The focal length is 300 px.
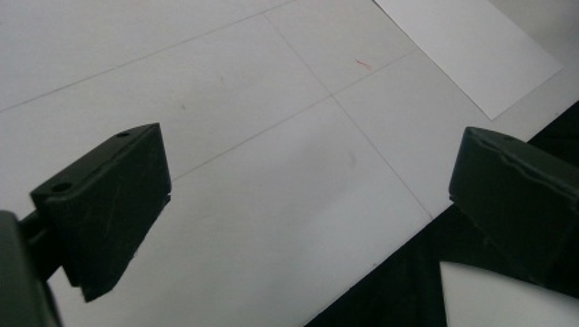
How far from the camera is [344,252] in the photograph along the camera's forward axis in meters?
0.172

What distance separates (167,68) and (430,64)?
0.665 feet

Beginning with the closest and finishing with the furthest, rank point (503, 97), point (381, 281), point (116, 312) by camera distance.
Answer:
point (116, 312)
point (381, 281)
point (503, 97)

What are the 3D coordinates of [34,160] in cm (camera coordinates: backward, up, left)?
(-16.8, 0.2, 14.6)

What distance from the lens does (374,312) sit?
165mm

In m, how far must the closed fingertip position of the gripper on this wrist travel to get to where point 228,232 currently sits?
0.084

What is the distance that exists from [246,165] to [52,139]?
115 mm

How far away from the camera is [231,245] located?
6.49 inches

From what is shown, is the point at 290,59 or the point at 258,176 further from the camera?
the point at 290,59

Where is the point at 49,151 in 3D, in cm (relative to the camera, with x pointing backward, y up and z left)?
(-17.1, 0.7, 14.0)

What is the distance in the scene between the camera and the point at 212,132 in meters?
0.190

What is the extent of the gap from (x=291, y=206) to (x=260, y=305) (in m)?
0.057

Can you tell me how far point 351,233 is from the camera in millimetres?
177

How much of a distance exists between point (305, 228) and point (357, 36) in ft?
0.535

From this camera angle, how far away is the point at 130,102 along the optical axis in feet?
0.624

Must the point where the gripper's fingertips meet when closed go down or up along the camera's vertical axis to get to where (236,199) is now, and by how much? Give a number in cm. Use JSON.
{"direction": "down", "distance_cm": 2.6}

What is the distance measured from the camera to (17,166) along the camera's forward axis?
0.543 ft

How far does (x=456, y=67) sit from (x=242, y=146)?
18.8 centimetres

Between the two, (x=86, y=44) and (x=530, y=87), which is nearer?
(x=86, y=44)

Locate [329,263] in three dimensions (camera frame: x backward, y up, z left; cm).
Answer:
(-16.8, -5.7, -2.3)

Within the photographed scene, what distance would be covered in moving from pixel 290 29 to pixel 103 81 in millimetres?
139

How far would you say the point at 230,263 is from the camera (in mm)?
161

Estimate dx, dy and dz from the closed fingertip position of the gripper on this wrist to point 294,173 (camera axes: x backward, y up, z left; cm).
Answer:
(-7.9, -1.1, 0.2)

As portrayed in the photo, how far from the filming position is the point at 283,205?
17.8 cm

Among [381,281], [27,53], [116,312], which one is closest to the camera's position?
[116,312]

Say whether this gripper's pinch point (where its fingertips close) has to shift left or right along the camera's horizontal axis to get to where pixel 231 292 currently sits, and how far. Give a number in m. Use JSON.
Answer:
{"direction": "left", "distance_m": 0.035}

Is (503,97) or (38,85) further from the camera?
(503,97)
